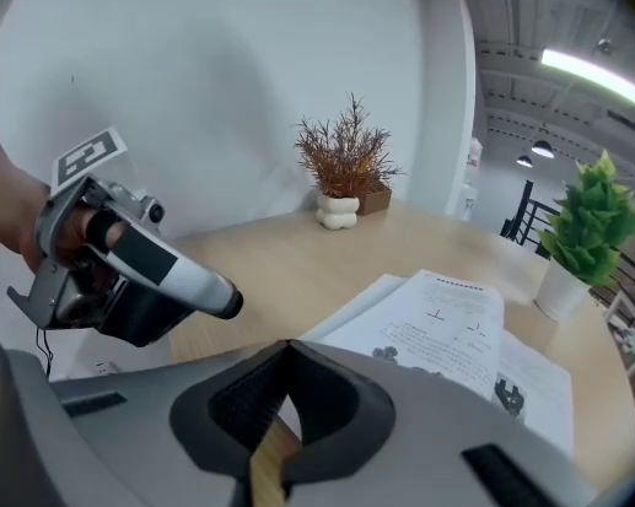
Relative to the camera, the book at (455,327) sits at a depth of 16cm.
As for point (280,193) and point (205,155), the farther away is point (280,193).
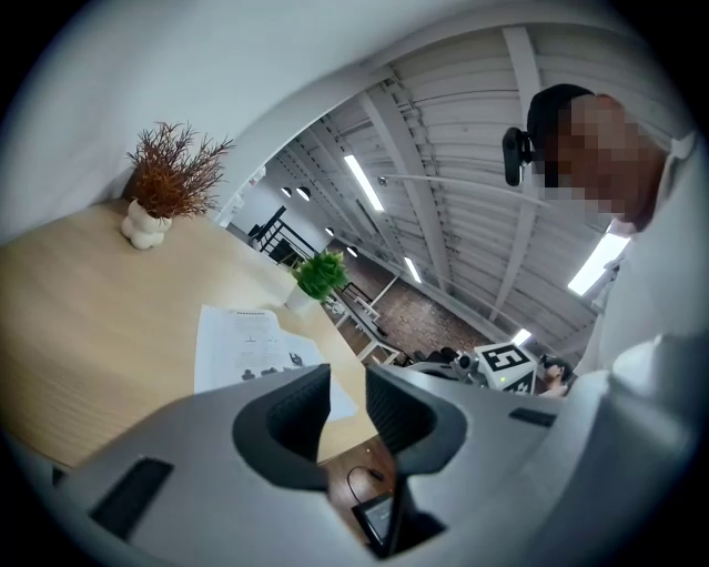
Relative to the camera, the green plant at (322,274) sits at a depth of 60cm.
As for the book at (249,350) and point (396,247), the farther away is point (396,247).
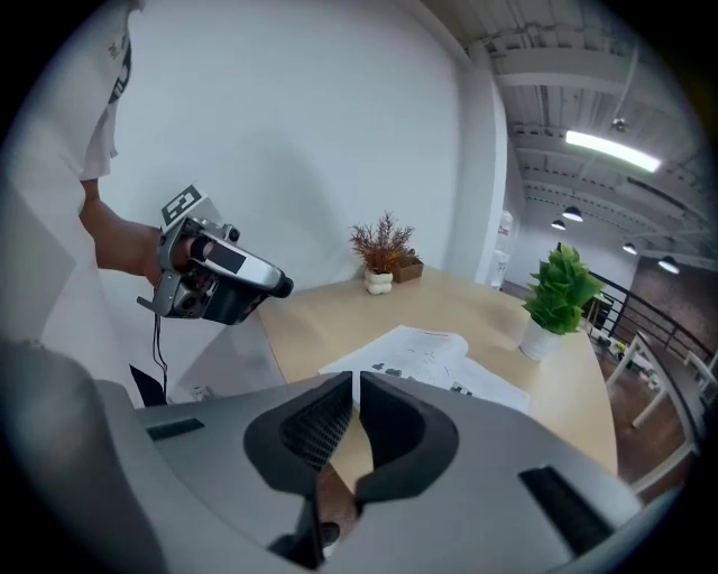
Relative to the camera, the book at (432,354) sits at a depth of 29cm.
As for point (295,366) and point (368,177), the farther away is point (368,177).
